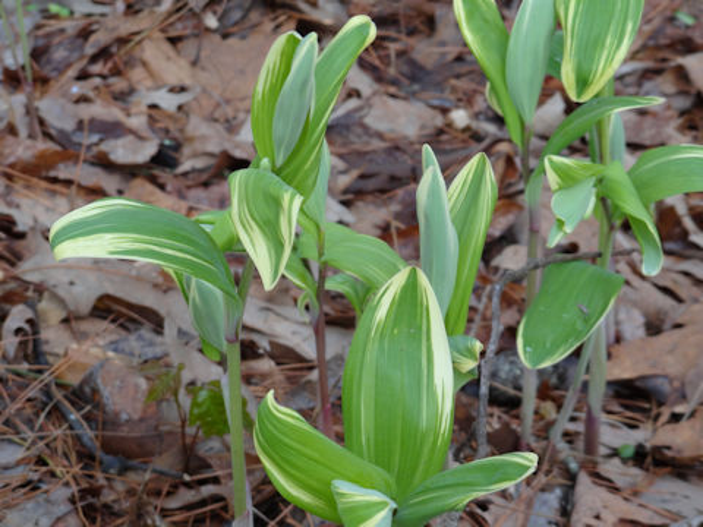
(1) distance from camera to the green stem located at x=599, y=333? Report lengths in cm. Roughly is fine.
Solution: Around 69 centimetres
(2) I'm wondering whether the leaf with white margin located at x=400, y=384 is less wide than 2 centimetres. (Y/N)
Solution: N
(3) how long the leaf with white margin located at x=400, y=384 is? Report lengths in cm. Roughly is fine.
Solution: Around 9 centimetres
